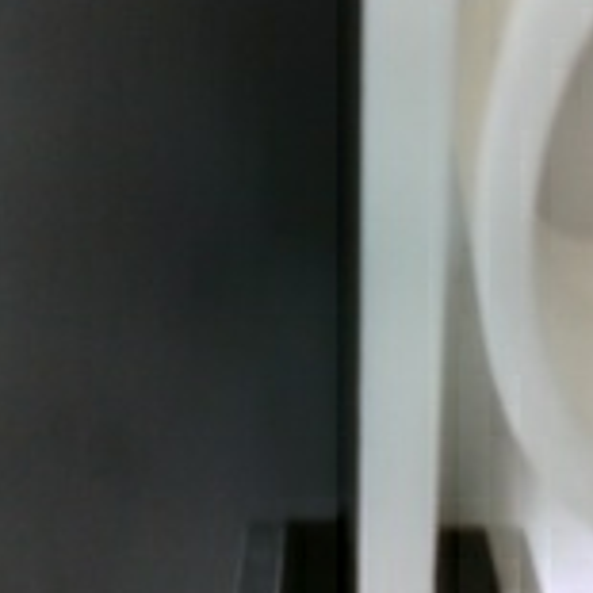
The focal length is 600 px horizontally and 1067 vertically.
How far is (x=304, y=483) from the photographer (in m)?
0.107

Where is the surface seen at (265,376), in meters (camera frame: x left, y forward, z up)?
(0.005, 0.103, -0.008)

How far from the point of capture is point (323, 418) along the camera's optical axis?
10.3 cm

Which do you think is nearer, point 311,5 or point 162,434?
point 311,5

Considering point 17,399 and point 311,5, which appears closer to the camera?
point 311,5

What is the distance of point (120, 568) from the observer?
12.1 cm

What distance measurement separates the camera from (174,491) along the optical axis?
0.114 metres

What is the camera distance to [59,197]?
0.103 meters

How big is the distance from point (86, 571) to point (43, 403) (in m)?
0.022

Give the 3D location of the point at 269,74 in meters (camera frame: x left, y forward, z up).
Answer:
(0.004, 0.090, 0.019)

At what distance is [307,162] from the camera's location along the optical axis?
9.2 cm

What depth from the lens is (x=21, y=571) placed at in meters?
0.127

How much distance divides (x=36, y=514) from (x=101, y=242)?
0.039 m

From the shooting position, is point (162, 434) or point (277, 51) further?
point (162, 434)

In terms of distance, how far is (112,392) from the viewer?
111mm

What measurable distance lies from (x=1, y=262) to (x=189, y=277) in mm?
33

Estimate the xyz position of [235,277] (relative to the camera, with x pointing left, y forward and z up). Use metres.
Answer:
(0.010, 0.100, 0.002)

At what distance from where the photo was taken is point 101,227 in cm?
10.3

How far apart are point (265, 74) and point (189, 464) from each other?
0.044 metres

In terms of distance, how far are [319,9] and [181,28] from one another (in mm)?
21

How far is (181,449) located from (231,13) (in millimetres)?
46
